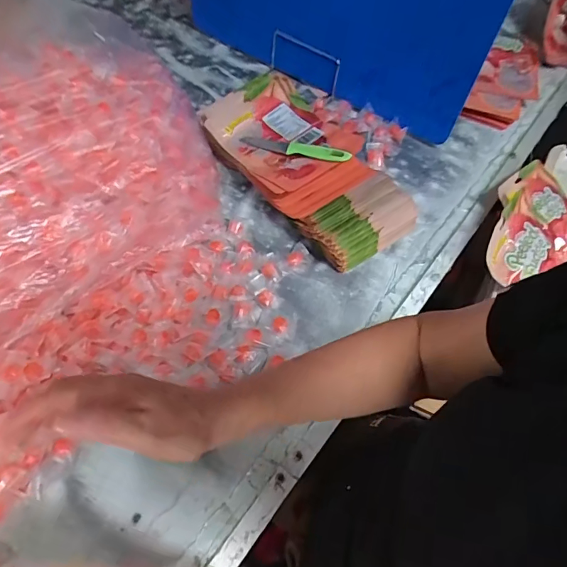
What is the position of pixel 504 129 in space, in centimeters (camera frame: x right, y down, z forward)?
(42.1, -29.4, 83.7)

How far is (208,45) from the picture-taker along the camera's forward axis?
92.4 cm

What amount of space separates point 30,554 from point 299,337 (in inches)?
14.60

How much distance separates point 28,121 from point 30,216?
13.0 cm

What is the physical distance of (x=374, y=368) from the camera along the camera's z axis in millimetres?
399

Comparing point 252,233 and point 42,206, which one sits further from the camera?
point 252,233

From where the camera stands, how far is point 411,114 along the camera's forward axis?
3.167 ft

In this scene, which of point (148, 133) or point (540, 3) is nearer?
point (148, 133)

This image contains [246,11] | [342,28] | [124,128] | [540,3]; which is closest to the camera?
[124,128]

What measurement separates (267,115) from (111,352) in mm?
451

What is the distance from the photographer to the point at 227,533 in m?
0.47

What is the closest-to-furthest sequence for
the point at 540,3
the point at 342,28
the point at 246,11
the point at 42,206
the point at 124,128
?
the point at 42,206
the point at 124,128
the point at 342,28
the point at 246,11
the point at 540,3

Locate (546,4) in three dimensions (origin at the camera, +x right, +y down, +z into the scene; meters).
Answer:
(0.578, -0.612, 0.961)

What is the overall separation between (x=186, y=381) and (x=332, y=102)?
0.60m

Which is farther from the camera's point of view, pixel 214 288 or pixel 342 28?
pixel 342 28

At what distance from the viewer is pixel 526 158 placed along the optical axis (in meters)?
0.80

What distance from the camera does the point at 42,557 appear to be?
446 mm

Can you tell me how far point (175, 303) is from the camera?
561 mm

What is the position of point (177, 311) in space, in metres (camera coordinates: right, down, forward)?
(-0.137, 0.037, 0.571)

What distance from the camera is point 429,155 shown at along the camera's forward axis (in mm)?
785

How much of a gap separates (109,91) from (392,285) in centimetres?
49.1

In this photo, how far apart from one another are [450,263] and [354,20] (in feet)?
1.25

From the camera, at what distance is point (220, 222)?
0.66m
